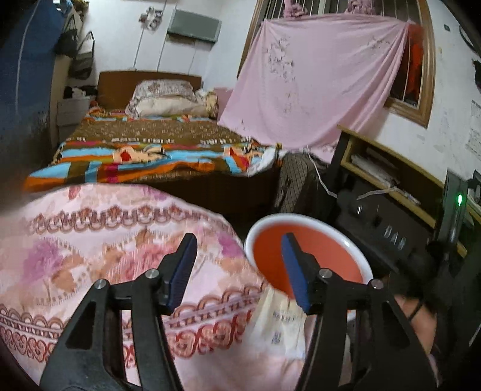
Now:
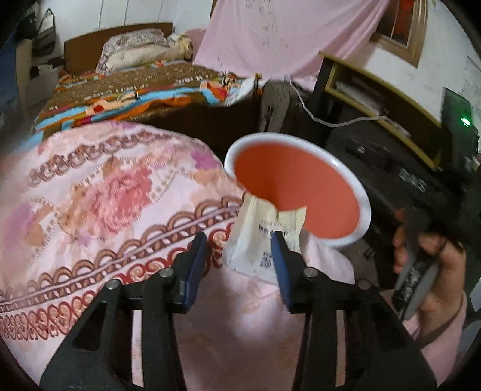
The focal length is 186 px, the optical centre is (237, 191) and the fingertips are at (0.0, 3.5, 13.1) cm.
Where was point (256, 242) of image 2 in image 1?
[270, 325]
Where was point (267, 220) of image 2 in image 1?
[280, 308]
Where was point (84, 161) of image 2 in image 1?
[118, 226]
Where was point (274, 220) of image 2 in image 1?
[285, 308]
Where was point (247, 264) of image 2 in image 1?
[261, 341]
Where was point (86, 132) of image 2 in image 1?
[118, 192]
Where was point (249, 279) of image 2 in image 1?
[261, 351]
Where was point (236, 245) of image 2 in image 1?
[254, 327]
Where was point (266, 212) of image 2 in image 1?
[280, 301]
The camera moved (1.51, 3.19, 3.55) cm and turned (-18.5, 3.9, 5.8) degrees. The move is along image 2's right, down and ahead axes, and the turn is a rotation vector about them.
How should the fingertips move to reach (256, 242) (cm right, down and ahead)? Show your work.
In image 1: (270, 325)
Lens distortion: too large to triangulate
Depth by eye ~ 13.2 cm
Right of the camera = (x - centre x) * depth / focal length = (256 - 237) * 13.2 / 186 = 1.3 cm
Down from the camera = (y - centre y) * depth / focal length = (242 - 191) * 13.2 / 186 = 3.6 cm
Offset = (right, down, depth) - fingertips = (1.3, 3.6, 13.2) - (0.0, 3.5, 13.1) = (1.3, 0.1, 0.1) cm
Would the fingertips close on that exact spot? yes
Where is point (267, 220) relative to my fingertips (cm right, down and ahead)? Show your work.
In image 1: (280, 308)
Lens distortion: too large to triangulate
Depth by eye ~ 14.5 cm
Right of the camera = (x - centre x) * depth / focal length = (267 - 237) * 14.5 / 186 = 2.3 cm
Down from the camera = (y - centre y) * depth / focal length = (220 - 191) * 14.5 / 186 = 2.3 cm
Offset = (right, down, depth) - fingertips = (2.3, 2.3, 14.5) - (0.0, 3.5, 13.1) = (2.3, -1.2, 1.4) cm
Would the fingertips close on that exact spot? no
